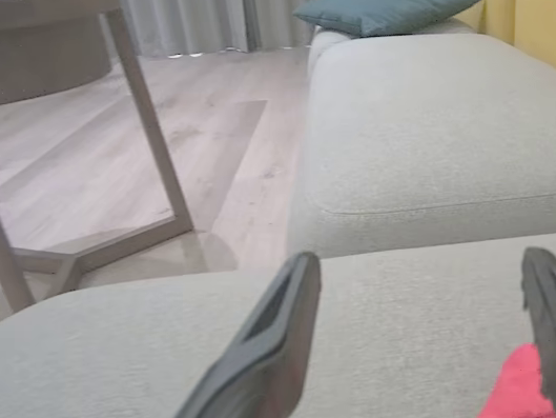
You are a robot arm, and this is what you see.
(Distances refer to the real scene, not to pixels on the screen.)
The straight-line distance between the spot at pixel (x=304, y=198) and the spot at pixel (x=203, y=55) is 129in.
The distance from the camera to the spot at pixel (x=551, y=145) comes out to 24in.
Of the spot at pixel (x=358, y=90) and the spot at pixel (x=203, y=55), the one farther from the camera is the spot at pixel (x=203, y=55).
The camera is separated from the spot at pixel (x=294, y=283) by 4in.
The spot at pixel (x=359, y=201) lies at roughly 23in from the camera.
